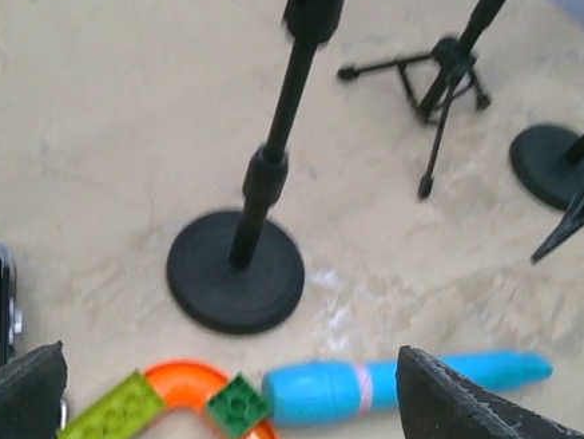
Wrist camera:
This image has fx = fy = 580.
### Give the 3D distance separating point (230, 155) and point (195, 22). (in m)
about 0.178 metres

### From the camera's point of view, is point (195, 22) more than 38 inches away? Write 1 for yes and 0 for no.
0

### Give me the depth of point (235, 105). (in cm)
about 56.0 centimetres

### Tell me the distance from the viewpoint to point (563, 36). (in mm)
about 753 millimetres

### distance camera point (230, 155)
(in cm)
about 52.4 centimetres

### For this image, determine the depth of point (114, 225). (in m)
about 0.457 metres

